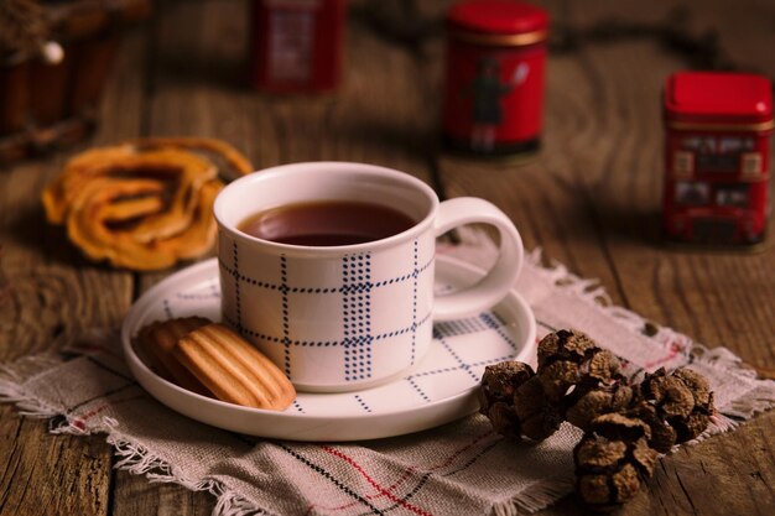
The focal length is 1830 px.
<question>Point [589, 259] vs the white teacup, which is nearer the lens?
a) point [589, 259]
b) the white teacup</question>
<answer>b)</answer>
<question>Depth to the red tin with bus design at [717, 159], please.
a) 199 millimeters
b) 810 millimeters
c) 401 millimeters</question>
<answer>b)</answer>
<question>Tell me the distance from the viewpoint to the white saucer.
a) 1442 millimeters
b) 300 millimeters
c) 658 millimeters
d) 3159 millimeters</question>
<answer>c)</answer>
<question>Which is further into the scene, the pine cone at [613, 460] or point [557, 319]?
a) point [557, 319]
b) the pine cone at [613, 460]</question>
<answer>a)</answer>
